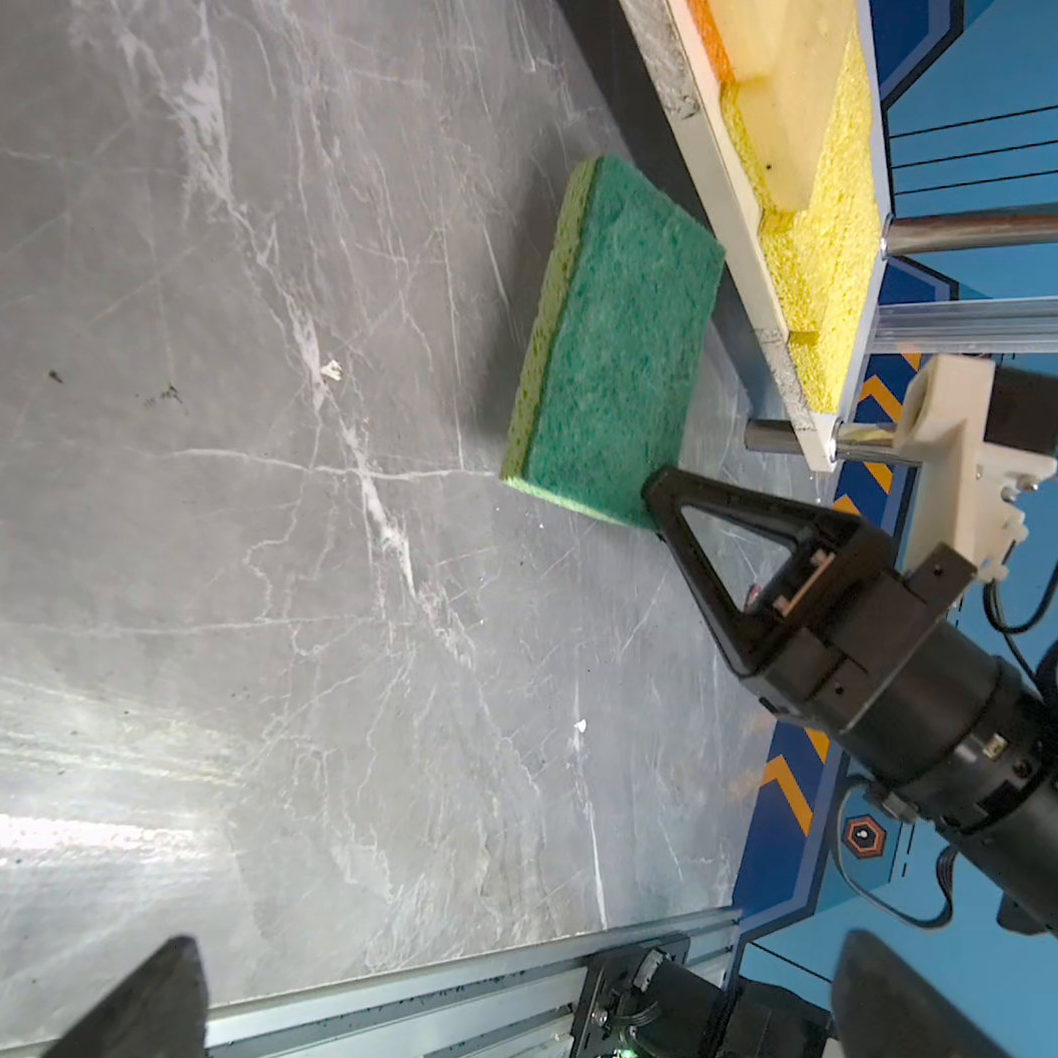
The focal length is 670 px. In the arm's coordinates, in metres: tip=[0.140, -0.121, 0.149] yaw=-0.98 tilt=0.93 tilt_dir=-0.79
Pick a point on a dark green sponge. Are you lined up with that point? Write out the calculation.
Dark green sponge: at (637, 260)
Where the gripper would land if lowered vertically: (76, 693)
Gap right in the picture ≈ 0.189 m
Gap up in the picture ≈ 0.109 m
Picture right, in the arm's axes = (cos(yaw), sin(yaw)) = (cos(-0.98), sin(-0.98)) = (0.557, -0.830)
Picture up, in the arm's axes = (-sin(yaw), cos(yaw)) = (0.830, 0.557)
Move = gap right × picture right + gap up × picture up = 0.189 × (0.557, -0.830) + 0.109 × (0.830, 0.557) = (0.196, -0.096) m
New position = tip + move = (0.140, -0.121) + (0.196, -0.096) = (0.336, -0.217) m
Length of the move = √(0.196² + (-0.096)²) = 0.218 m
Lined up (within 0.02 m)? 0.218 ≥ 0.02, so no
